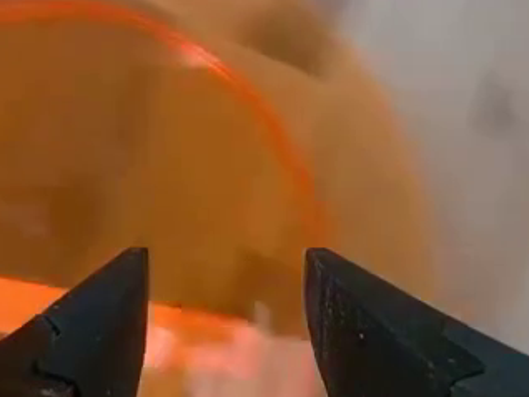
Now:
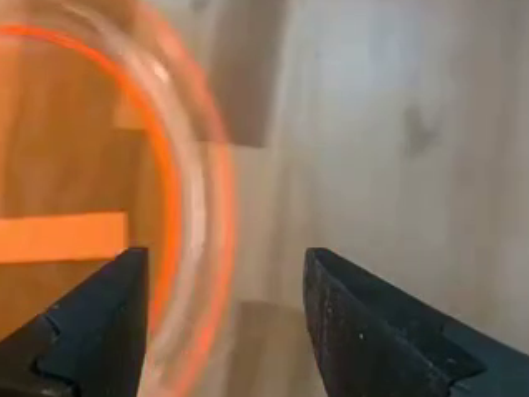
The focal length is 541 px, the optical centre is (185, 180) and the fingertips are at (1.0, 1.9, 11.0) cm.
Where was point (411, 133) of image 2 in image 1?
[492, 109]
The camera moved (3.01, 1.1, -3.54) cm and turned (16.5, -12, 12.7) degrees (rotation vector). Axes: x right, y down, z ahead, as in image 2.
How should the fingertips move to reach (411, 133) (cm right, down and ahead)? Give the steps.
Same point in image 1: (492, 109)
Lens distortion: small
Without the rotation = (492, 109) rotated by (-16.5, 12, -12.7) degrees = (647, 177)
Parallax in x = 647 - 411 = 236 px
Pixels from centre = 647 - 185 = 462 px
Depth = (focal length * move right - pixels from centre * move ahead) / parallax = (541 * 3.01 - 462 * (-3.54)) / 236 = (1628.41 - (-1635.48)) / 236 = 3263.89 / 236 = 13.8 cm
Right of the camera = (x - centre x) * depth / focal length = (411 - 185) * 13.8 / 541 = 5.8 cm
Down from the camera = (y - centre y) * depth / focal length = (133 - 180) * 13.8 / 541 = -1.2 cm
Offset = (right, down, depth) - fingertips = (5.8, -1.2, 13.8) - (1.0, 1.9, 11.0) = (4.8, -3.1, 2.8) cm
Between the fingers? no
